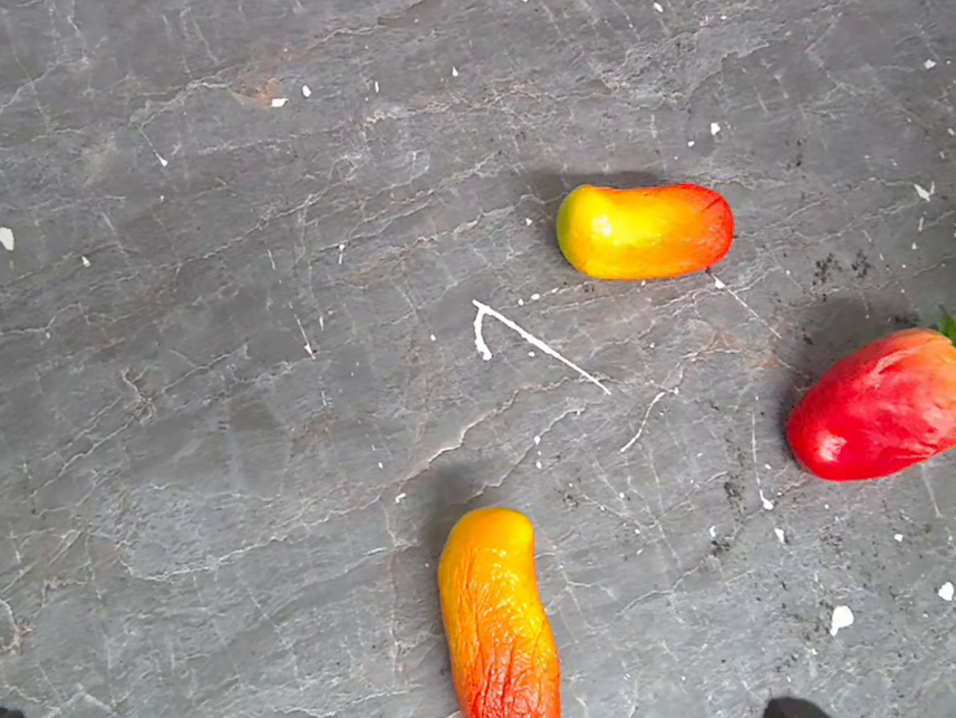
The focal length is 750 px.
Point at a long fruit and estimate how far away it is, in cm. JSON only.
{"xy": [505, 663], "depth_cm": 25.4}
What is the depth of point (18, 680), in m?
0.27
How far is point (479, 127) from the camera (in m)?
0.35
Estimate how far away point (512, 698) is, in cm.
25.3
